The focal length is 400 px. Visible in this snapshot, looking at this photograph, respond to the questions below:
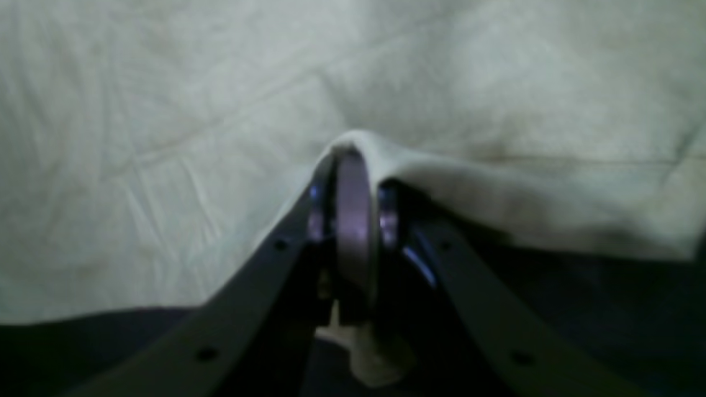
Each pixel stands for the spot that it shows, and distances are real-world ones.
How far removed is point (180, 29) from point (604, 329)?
0.825ft

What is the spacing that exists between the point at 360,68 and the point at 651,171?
0.119 m

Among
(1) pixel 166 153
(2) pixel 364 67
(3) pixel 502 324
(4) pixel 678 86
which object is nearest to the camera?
(3) pixel 502 324

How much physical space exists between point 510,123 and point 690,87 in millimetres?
56

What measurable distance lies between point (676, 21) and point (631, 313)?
100 mm

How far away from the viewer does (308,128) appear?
0.194 meters

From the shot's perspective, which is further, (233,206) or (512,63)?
(233,206)

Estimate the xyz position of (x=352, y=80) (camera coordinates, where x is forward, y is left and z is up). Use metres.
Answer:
(0.180, 0.000, 0.053)

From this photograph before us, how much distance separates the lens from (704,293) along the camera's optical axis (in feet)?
0.421

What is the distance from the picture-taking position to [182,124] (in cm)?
23.3

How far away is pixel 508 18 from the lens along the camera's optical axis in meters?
0.150

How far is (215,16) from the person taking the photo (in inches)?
8.39

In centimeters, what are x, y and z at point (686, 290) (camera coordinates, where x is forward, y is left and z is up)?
(13.1, -11.5, -3.2)

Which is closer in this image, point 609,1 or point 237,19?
point 609,1

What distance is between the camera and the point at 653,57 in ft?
0.426

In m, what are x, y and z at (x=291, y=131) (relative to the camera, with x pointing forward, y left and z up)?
(0.199, 0.031, 0.033)

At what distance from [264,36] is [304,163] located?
0.066 m

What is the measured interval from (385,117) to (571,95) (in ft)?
0.237

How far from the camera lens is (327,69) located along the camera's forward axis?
18.6cm

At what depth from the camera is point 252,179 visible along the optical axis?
213mm

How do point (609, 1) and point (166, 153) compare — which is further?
point (166, 153)

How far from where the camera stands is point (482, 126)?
157mm

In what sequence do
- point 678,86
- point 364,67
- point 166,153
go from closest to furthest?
point 678,86 < point 364,67 < point 166,153
